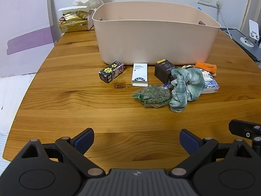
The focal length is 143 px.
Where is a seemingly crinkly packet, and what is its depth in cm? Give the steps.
Pixel: (152, 95)
Edge pixels: (151, 84), (151, 107)
Span in the image = 107 - 84 = 23 px
Physical span ≈ 4.2 cm
Distance from the camera = focal length · physical span / span in the image = 143 · 4.2 / 23 = 26.1 cm
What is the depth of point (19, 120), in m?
0.225
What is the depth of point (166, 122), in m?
0.241
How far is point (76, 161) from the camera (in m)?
0.066
